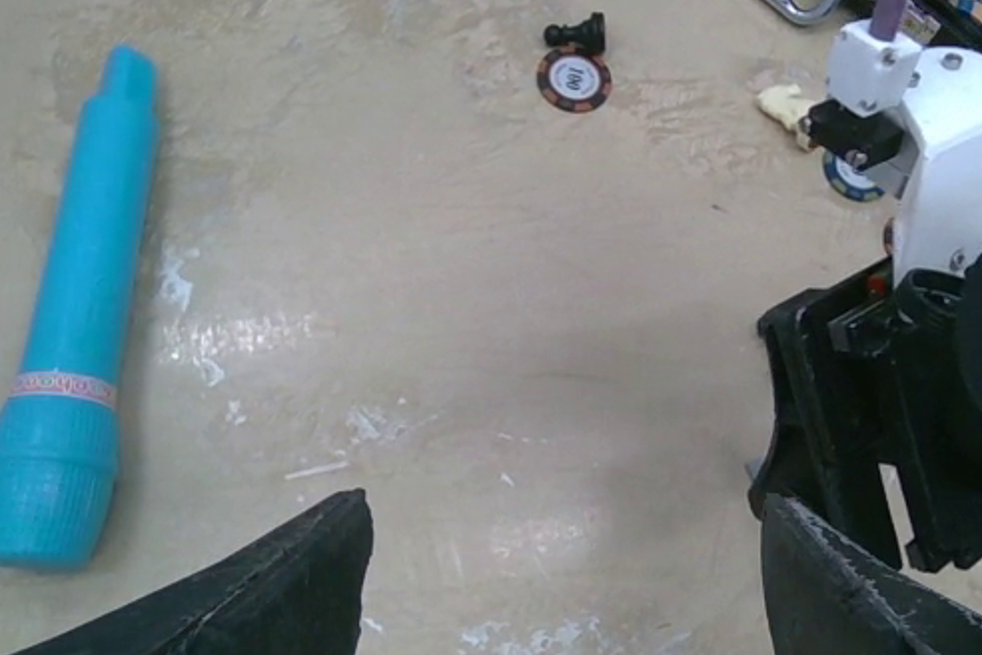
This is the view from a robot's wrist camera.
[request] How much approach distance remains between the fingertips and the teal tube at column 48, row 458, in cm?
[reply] 10.4 centimetres
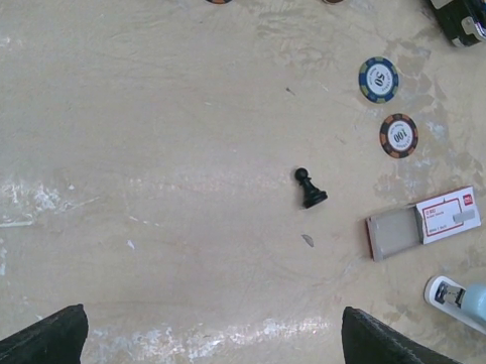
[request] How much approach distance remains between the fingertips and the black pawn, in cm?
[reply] 18.4 centimetres
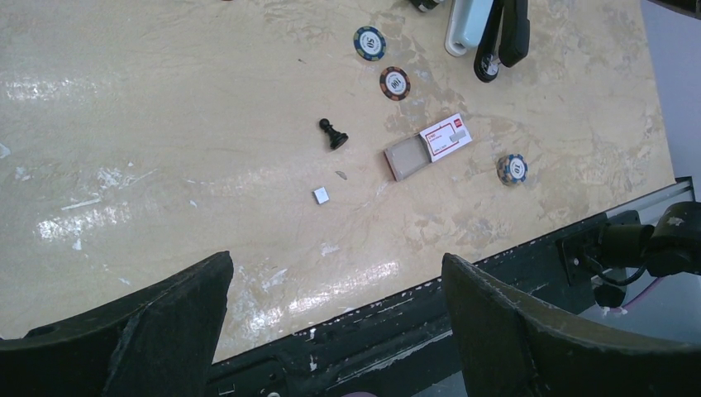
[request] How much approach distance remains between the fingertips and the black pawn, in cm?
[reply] 20.8 centimetres
